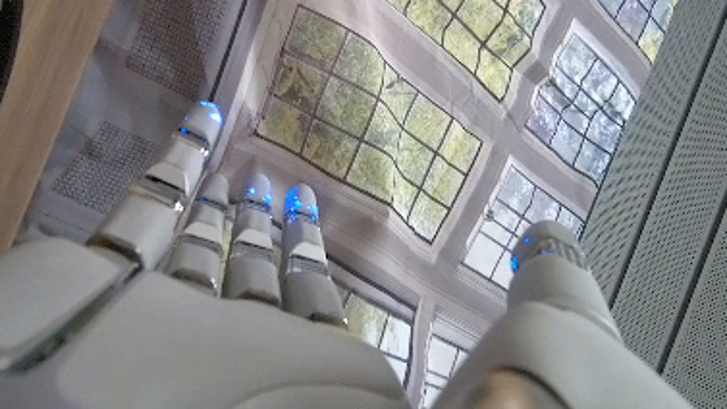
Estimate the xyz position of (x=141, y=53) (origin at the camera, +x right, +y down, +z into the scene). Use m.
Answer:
(-0.287, -0.181, 0.513)

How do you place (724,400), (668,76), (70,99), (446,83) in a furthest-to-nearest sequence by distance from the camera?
1. (668,76)
2. (724,400)
3. (446,83)
4. (70,99)

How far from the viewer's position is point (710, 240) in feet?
4.39

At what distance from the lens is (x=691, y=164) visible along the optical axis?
145.2 centimetres

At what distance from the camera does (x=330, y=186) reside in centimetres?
56.3

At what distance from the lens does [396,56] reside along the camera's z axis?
1.921 ft

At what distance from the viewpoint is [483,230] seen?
0.71 meters

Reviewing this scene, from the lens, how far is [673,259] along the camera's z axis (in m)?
1.39

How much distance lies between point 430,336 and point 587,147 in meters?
0.41

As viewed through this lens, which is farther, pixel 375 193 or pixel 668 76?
pixel 668 76

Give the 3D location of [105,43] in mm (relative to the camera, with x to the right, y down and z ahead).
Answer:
(-331, -191, 502)

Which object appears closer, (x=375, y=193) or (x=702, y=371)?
(x=375, y=193)

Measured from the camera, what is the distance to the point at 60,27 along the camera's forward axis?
14.89 inches

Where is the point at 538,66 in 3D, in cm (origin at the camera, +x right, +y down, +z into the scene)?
(26.8, -20.0, 71.7)

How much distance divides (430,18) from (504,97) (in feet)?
0.55

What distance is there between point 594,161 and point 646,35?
0.705ft

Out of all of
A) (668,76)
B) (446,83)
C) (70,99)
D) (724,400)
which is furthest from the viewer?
(668,76)

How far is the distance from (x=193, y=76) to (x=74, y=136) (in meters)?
0.17

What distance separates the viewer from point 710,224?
4.430 feet

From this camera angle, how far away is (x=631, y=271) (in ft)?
4.86

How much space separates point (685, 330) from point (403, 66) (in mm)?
1181

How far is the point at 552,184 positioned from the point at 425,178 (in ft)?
0.83

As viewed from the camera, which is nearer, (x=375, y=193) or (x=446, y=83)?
(x=375, y=193)
